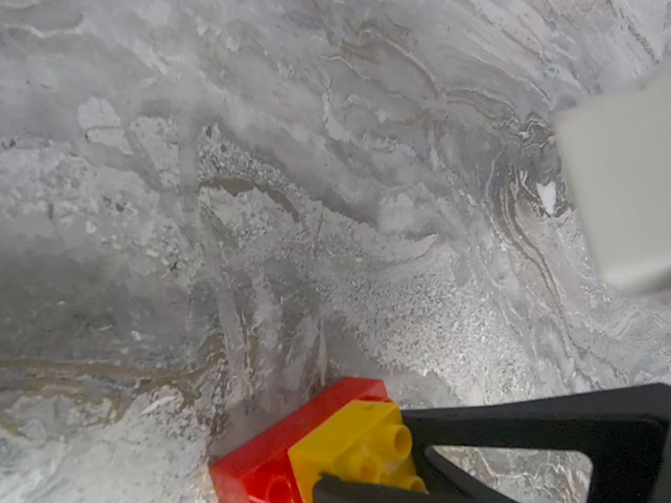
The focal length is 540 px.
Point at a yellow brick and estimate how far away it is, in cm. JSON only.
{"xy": [360, 445], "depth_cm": 16.2}
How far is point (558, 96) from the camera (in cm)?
32.2
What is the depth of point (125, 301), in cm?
15.2
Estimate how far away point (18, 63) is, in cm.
13.8
